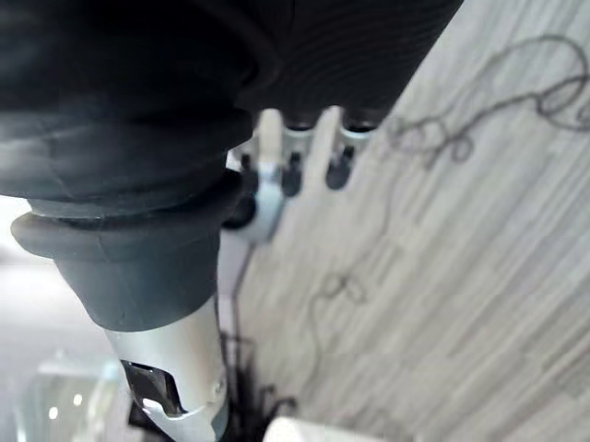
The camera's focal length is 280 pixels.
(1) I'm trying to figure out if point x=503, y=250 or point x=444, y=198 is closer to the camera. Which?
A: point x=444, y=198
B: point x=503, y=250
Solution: B
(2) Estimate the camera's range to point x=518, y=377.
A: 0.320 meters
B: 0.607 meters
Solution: B
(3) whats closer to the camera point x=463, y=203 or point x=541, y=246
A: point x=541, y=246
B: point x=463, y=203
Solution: A
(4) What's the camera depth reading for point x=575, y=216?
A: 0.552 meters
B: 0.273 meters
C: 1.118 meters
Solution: A
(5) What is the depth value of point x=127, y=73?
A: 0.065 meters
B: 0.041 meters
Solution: B
